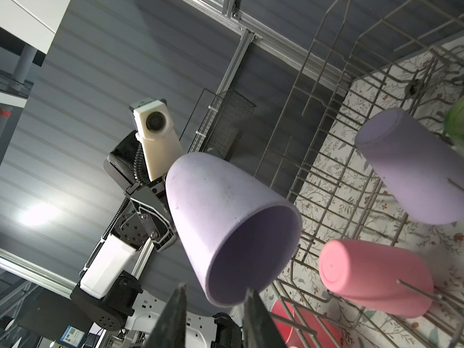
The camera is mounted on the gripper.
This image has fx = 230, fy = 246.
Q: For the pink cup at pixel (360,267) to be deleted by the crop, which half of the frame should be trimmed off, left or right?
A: right
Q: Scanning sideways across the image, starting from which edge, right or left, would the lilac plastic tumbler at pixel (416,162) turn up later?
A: left
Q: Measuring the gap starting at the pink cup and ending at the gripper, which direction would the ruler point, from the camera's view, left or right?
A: left
